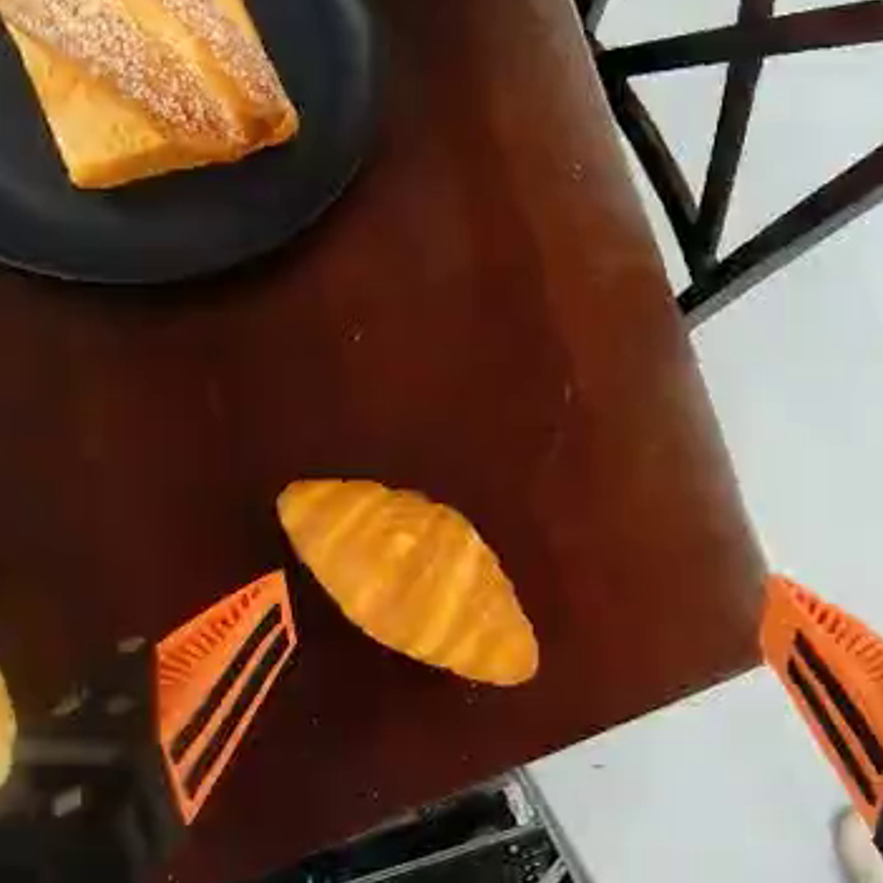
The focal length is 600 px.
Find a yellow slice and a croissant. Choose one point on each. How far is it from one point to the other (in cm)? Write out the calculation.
Yellow slice: at (114, 144), depth ≈ 28.2 cm
Croissant: at (406, 579), depth ≈ 25.7 cm
Gap in the image plane ≈ 24.9 cm
Depth gap = 28.2 - 25.7 = 2.5 cm
Total distance = √(gap in the image plane² + depth gap²) = √(24.9² + 2.5²) = 25.0 cm
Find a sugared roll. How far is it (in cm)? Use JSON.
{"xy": [129, 13], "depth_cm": 23.5}
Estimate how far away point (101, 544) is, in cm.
27.6
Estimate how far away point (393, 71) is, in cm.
33.5
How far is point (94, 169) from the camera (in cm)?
28.2
